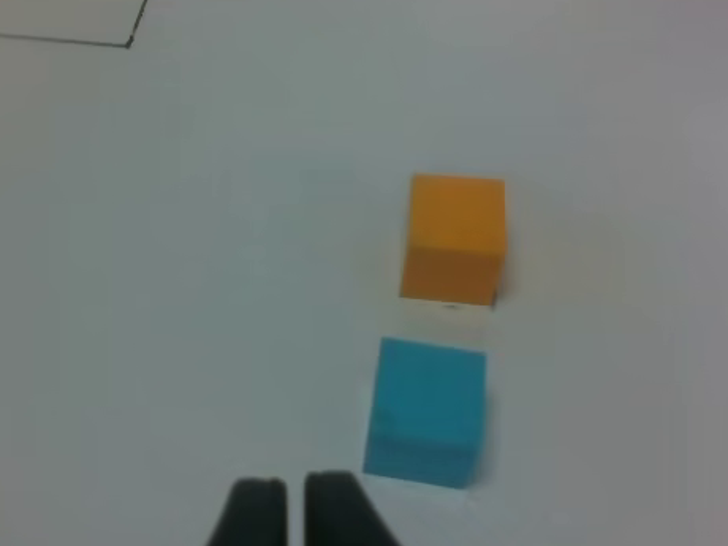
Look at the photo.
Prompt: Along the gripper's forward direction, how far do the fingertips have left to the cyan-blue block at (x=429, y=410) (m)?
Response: 0.209

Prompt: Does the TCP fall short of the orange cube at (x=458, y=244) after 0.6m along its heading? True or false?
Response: false

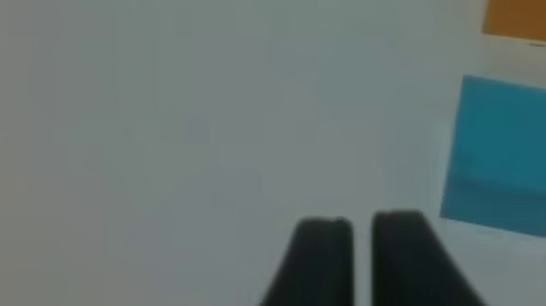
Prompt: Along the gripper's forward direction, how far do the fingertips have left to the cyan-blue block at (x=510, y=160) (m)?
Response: 0.206

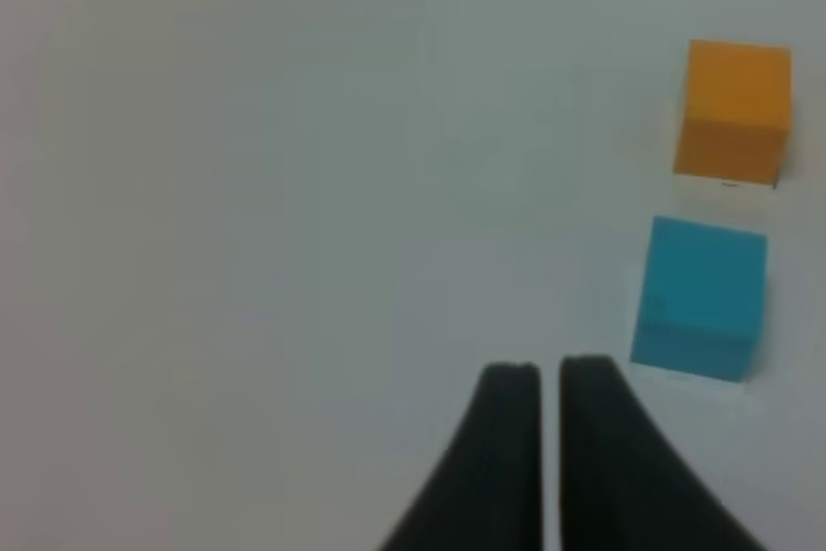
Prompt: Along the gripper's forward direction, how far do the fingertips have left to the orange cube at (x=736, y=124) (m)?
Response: 0.269

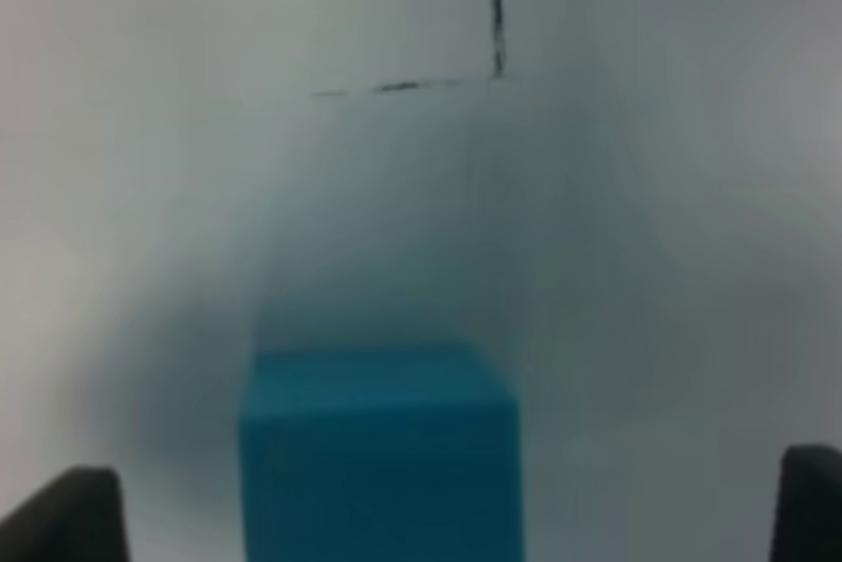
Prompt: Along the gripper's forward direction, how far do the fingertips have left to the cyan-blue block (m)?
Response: 0.008

